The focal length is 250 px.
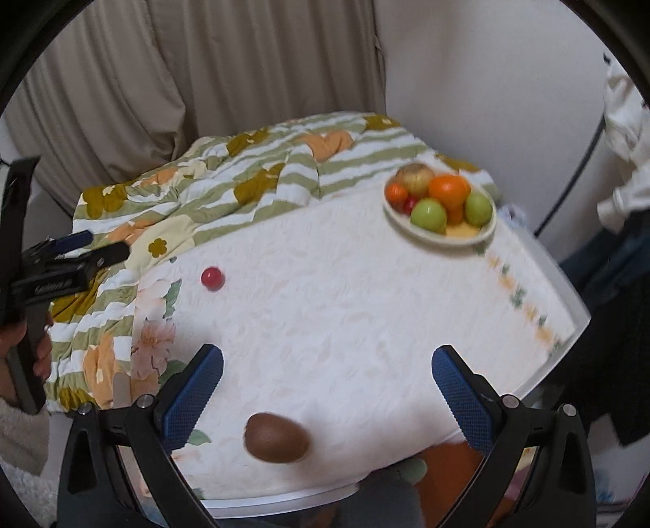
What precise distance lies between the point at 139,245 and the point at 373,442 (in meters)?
0.83

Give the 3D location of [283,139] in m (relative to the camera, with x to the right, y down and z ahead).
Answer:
(-0.188, -0.610, 0.976)

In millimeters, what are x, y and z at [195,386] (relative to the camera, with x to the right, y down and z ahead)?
(-49, 41, 78)

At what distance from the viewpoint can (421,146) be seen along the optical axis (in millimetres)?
837

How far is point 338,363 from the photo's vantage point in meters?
0.27

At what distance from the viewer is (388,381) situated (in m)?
0.25

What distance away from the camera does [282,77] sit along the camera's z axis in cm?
100.5

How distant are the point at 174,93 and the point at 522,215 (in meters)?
1.59

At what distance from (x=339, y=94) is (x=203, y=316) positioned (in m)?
1.50

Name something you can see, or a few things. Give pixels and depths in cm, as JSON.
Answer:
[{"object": "brown oval fruit", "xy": [276, 442], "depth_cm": 18.8}]

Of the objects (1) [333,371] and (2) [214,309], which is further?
(2) [214,309]

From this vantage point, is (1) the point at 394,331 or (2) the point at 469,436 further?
(1) the point at 394,331

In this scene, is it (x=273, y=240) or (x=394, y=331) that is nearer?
(x=394, y=331)

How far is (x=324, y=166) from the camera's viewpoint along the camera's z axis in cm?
84.2

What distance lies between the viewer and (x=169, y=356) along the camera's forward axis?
0.930 feet

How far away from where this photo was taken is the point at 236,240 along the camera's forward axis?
0.40 metres

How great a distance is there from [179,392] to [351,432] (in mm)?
206

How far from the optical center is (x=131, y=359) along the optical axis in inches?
11.01
